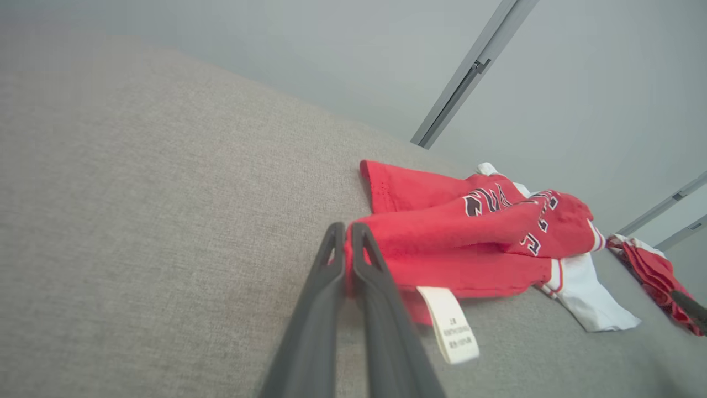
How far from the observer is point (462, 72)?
0.619m

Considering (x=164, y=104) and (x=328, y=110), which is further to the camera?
(x=328, y=110)

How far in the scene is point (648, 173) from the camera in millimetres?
860

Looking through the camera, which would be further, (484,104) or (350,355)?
(484,104)

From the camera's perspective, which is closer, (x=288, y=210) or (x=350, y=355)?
(x=350, y=355)

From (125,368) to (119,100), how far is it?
198mm

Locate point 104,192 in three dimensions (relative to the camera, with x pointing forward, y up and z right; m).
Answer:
(0.146, 0.011, -0.138)

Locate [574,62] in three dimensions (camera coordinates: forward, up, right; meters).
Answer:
(0.614, 0.351, 0.519)

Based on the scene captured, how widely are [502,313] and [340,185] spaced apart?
6.53 inches

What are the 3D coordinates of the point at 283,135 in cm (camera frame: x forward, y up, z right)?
(25.8, 7.3, -6.6)

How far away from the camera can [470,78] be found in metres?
0.638

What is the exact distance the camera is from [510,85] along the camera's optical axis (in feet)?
2.127

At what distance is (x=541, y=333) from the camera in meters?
0.217

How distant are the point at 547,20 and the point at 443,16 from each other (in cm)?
23.3

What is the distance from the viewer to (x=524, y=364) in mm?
189

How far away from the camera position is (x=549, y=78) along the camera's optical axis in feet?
2.091

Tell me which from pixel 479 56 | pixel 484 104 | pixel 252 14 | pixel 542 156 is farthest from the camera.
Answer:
pixel 542 156

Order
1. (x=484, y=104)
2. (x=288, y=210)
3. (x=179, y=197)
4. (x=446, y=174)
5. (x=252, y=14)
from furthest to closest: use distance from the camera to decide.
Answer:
(x=484, y=104)
(x=252, y=14)
(x=446, y=174)
(x=288, y=210)
(x=179, y=197)

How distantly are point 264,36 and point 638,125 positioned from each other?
1.011m

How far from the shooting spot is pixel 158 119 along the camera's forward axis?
204 millimetres

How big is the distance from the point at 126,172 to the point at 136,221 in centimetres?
4.0

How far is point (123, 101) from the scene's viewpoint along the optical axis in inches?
7.97

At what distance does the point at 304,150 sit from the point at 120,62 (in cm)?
19.1
